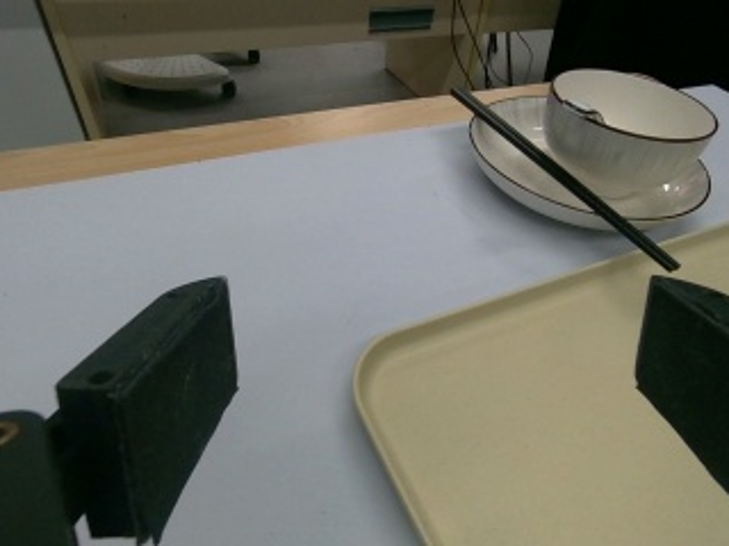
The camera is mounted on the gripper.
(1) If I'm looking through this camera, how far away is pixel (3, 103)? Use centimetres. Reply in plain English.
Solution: The range from the camera to pixel (3, 103) is 115.6 centimetres.
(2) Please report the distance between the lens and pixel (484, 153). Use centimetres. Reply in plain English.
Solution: Pixel (484, 153) has a depth from the camera of 38.4 centimetres.
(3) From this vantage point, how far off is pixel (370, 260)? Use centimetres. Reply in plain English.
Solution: The z-distance from the camera to pixel (370, 260) is 30.8 centimetres.
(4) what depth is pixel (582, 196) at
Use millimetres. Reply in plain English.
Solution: Looking through the camera, pixel (582, 196) is about 309 millimetres away.
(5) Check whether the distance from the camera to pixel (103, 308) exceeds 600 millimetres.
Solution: no
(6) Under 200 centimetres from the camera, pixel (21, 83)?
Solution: yes
